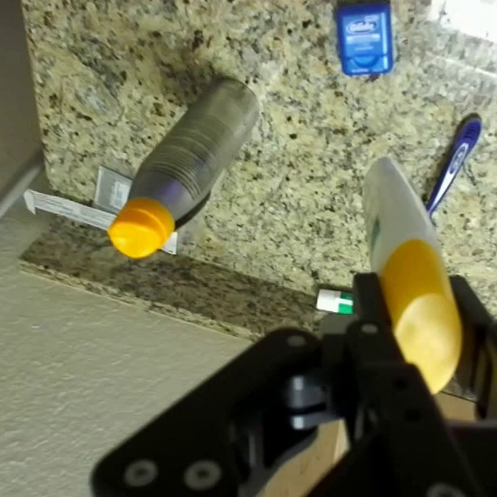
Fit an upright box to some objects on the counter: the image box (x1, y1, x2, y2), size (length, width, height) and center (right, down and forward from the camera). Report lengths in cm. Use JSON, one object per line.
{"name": "blue toothbrush", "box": [426, 114, 482, 217], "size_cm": [9.2, 1.7, 2.1], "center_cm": [17.8, -7.3, 42.4]}

